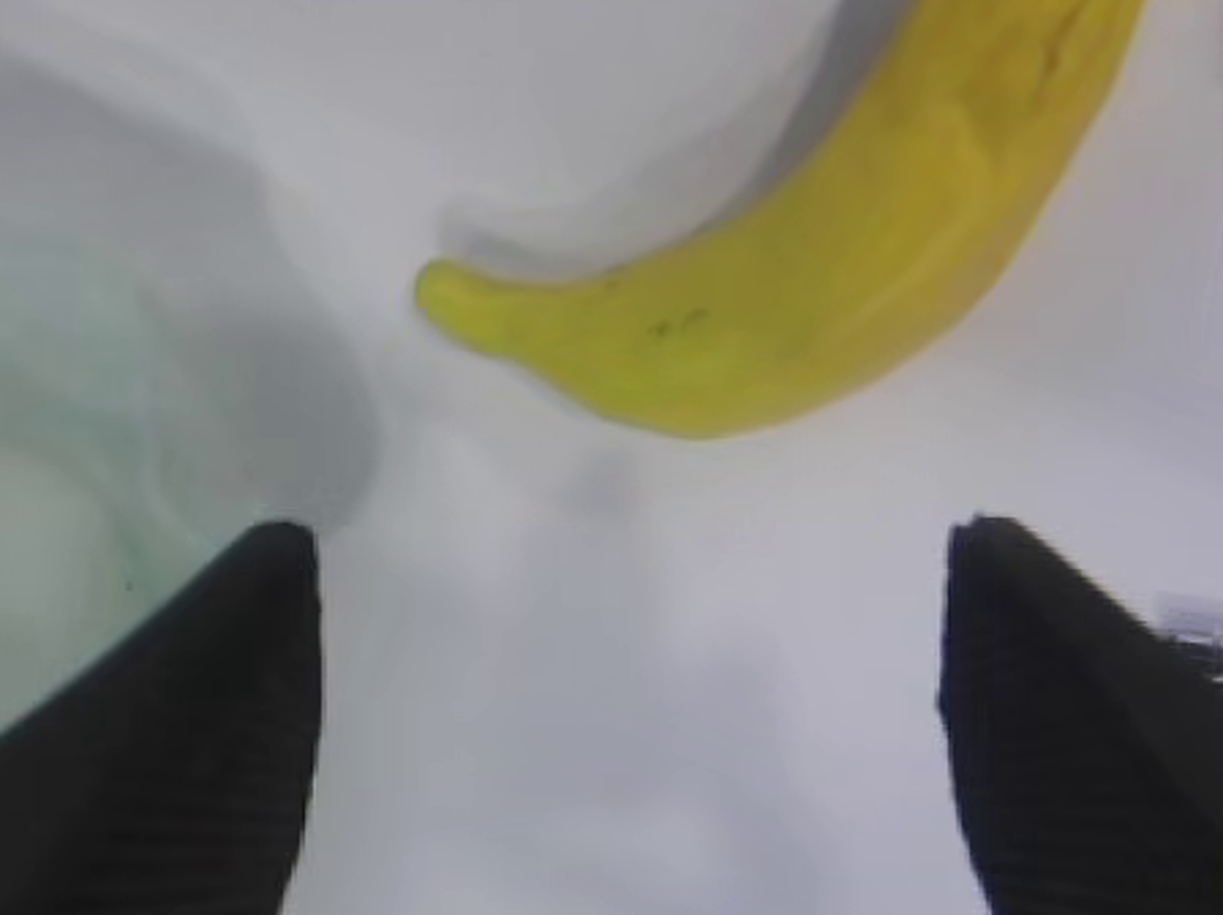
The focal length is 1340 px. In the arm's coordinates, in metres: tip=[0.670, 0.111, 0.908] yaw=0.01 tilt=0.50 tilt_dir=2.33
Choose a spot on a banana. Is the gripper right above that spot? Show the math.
Banana: at (785, 306)
Going straight down, the gripper lands at: (874, 456)
Gap right in the image ~ -0.009 m
Gap up in the image ~ 0.028 m
Image right, in the arm's axes = (cos(yaw), sin(yaw)) = (cos(0.01), sin(0.01)) = (1.000, 0.010)
Image up, in the arm's axes = (-sin(yaw), cos(yaw)) = (-0.010, 1.000)
Move = gap right * image right + gap up * image up = -0.009 * (1.000, 0.010) + 0.028 * (-0.010, 1.000) = (-0.009, 0.028) m
New position = tip + move = (0.670, 0.111) + (-0.009, 0.028) = (0.661, 0.139) m
Length of the move = sqrt((-0.009)**2 + 0.028**2) = 0.029 m
Lined up (within 0.02 m)? 0.029 >= 0.02, so no
